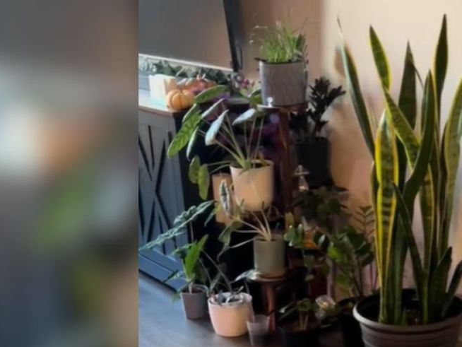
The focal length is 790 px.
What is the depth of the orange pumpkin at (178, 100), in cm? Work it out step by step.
Edges: (166, 99), (194, 99)
True size ~ 11.4 cm
Size in pixels = 194 - 166 = 28 px
Depth = focal length * true size / size in pixels = 790 * 11.4 / 28 = 321.6 cm
